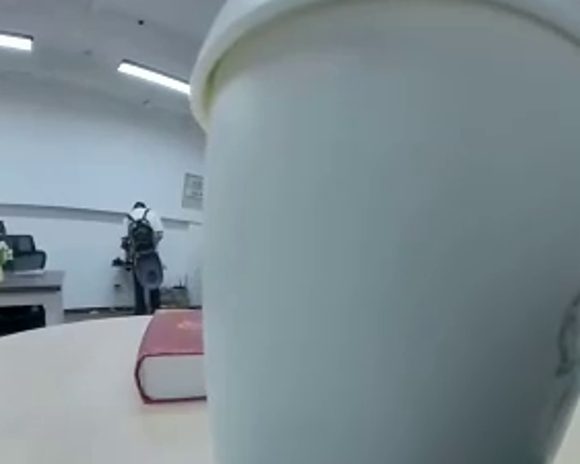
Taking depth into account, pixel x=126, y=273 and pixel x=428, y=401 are 541.8 cm apart.
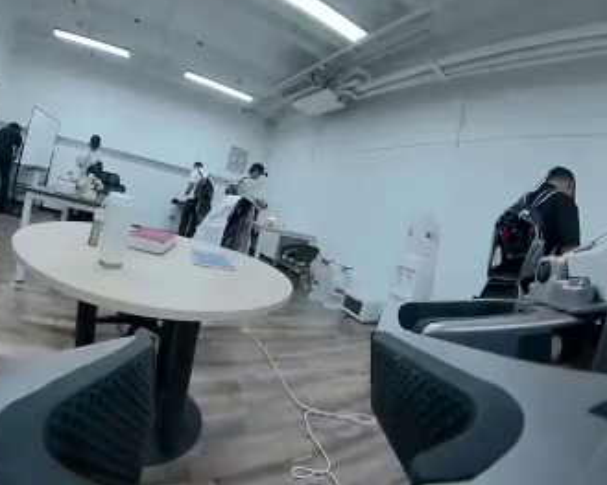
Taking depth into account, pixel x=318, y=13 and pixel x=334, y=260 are 314.3 cm apart.
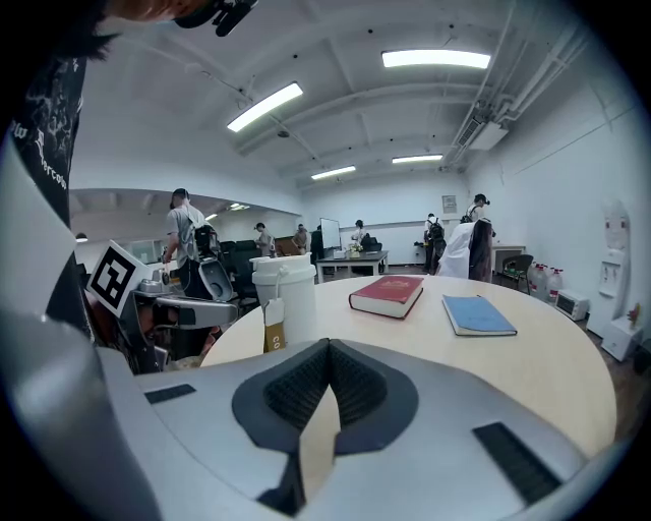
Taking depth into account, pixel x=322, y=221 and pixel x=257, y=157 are 260.3 cm apart.
